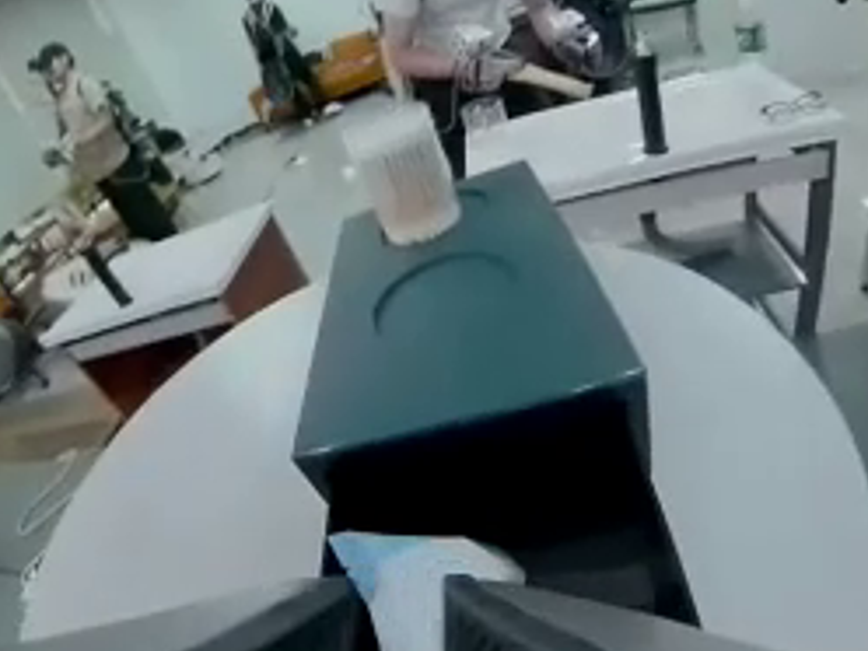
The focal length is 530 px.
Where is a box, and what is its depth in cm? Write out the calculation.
Location: (481, 383)
Edge pixels: (299, 458), (645, 384)
Apparent size = sqrt((645 - 299)^2 + (458 - 384)^2) = 354 px
True size: about 14.7 cm
Depth = focal length * true size / apparent size = 530 * 14.7 / 354 = 22.0 cm
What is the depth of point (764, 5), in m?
2.470
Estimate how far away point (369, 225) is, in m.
0.395
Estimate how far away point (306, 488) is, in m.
0.320
